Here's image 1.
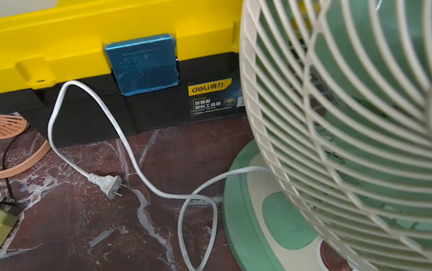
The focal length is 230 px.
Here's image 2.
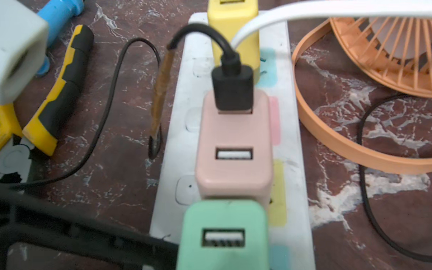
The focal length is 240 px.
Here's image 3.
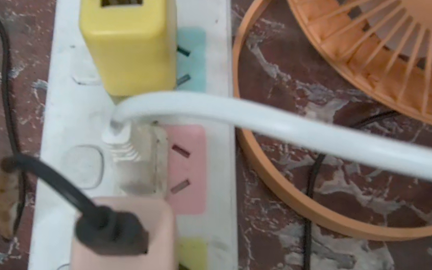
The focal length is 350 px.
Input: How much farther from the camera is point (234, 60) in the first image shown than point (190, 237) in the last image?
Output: 14.0cm
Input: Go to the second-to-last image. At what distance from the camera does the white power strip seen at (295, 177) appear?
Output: roughly 11.9cm
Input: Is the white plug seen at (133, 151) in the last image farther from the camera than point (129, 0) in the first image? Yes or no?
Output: no
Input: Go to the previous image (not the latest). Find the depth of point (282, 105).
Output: roughly 14.4cm
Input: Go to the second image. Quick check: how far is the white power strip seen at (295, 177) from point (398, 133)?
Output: roughly 9.9cm
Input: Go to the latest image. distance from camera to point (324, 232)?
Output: roughly 16.2cm
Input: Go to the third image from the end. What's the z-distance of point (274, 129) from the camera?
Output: roughly 15.7cm
